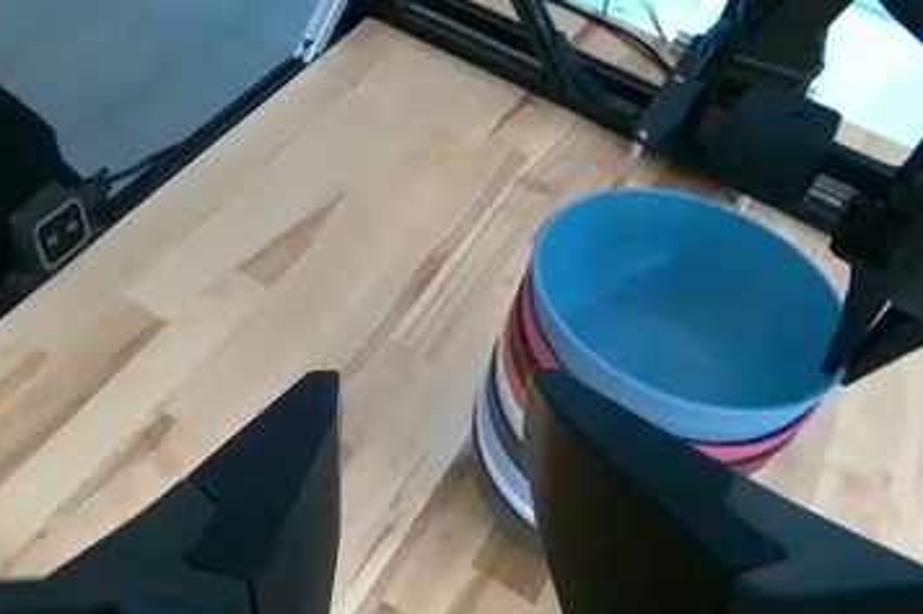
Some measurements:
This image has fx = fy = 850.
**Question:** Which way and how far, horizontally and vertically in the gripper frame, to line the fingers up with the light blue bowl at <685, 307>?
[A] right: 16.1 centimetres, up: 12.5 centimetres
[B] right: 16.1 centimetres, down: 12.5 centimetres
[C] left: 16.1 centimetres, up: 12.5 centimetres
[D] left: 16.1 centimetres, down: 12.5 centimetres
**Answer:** [B]

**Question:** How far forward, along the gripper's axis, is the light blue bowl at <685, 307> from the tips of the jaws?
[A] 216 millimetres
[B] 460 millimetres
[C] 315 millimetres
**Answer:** [C]

